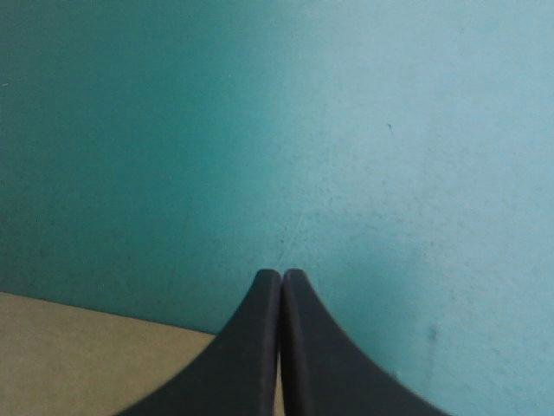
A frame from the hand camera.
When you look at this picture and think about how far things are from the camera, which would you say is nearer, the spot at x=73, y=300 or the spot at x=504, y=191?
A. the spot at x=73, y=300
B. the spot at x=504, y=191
B
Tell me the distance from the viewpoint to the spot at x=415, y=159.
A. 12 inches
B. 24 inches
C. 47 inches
A
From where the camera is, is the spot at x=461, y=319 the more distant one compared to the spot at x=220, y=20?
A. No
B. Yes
A
